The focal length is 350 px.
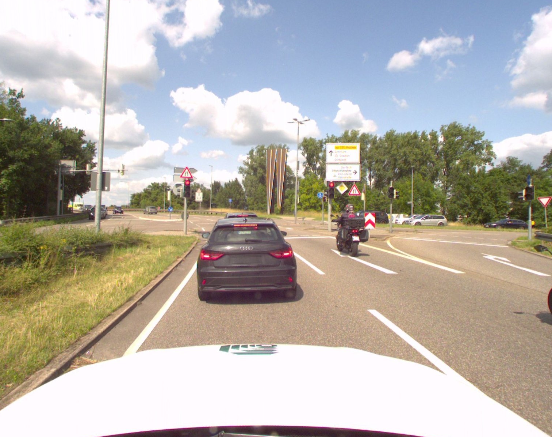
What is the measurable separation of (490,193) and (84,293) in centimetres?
8742

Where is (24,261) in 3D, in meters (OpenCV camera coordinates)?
(-4.69, 0.79, 6.18)

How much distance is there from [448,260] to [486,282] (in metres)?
3.34

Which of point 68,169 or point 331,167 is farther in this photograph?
point 68,169

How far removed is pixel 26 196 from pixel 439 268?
46.1m

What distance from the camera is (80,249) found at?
8.67m

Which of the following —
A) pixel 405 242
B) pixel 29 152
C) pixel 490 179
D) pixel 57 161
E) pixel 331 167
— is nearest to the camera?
pixel 405 242

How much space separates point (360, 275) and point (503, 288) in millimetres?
2667

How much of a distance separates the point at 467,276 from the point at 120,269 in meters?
7.98

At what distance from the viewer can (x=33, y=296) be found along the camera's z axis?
5.07 metres

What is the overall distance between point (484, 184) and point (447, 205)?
7998mm

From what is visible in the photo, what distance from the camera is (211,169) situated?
59.7m

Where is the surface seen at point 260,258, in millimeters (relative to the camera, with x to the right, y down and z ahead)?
(-288, 651, 5886)

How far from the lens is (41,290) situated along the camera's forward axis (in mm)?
5293

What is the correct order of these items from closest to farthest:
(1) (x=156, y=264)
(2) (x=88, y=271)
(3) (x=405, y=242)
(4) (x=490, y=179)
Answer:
(2) (x=88, y=271), (1) (x=156, y=264), (3) (x=405, y=242), (4) (x=490, y=179)

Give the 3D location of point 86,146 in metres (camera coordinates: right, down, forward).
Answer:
(-29.40, -10.96, 51.79)

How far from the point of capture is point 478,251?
14.4 metres

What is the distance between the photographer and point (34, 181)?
33963 mm

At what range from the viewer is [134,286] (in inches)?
253

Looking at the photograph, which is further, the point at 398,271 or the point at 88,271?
the point at 398,271

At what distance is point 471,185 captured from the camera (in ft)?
263

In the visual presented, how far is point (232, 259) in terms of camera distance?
5.98m
